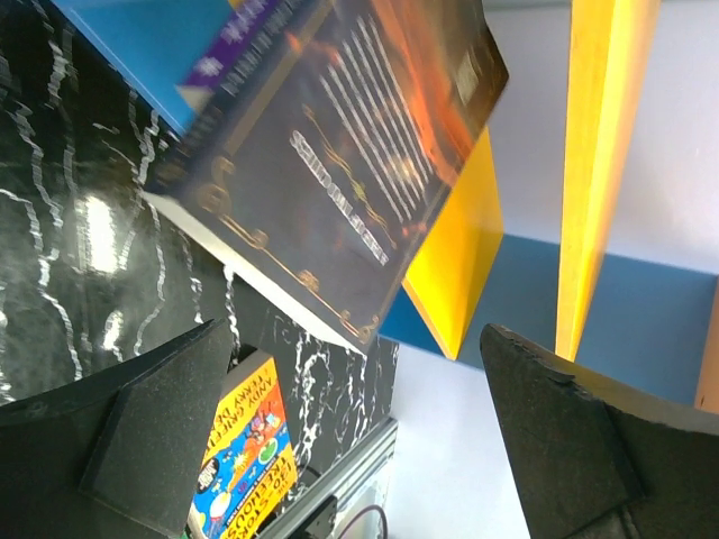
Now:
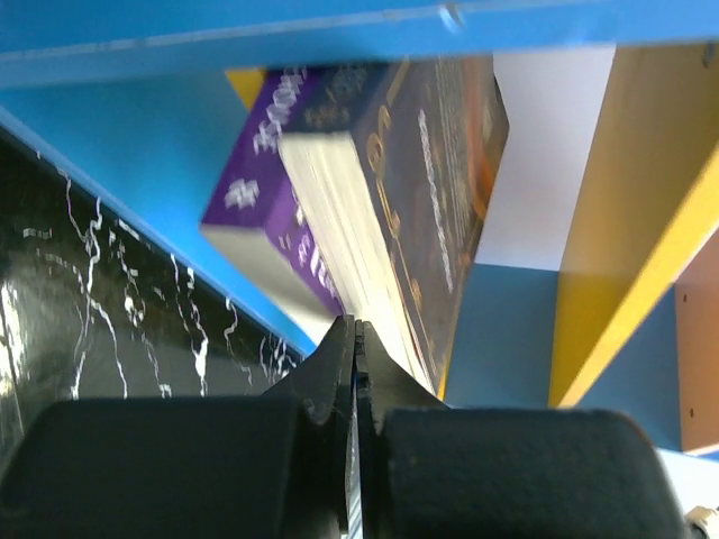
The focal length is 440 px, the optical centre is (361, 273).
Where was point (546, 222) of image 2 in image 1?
hidden
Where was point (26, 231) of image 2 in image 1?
[97, 125]
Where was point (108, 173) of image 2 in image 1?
[163, 89]
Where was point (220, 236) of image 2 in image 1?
[189, 94]
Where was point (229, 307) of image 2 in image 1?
hidden
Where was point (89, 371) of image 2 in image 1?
[133, 247]
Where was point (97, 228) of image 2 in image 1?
[153, 135]
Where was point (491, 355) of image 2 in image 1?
[509, 324]
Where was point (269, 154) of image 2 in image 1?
[230, 41]
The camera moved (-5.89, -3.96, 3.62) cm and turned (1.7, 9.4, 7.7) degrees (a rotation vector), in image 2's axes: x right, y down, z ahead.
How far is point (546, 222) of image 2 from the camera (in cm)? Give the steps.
In image 1: hidden, so can't triangulate
Depth by eye ~ 53.6 cm
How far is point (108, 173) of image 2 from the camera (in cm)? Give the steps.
In image 1: (163, 89)
Lens distortion: small
Corrected for the turn = (163, 89) rotated by (-1.7, -9.4, -7.7) degrees = (46, 122)
Disparity in x = 46 - 108 = -62 px
Pixels from centre = 46 - 361 = -315 px
Depth = (focal length * move right - pixels from centre * move ahead) / disparity = (440 * (-5.89) - (-315) * 3.62) / (-62) = (-2591.6 - (-1140.3)) / (-62) = -1451.3 / (-62) = 23.4 cm
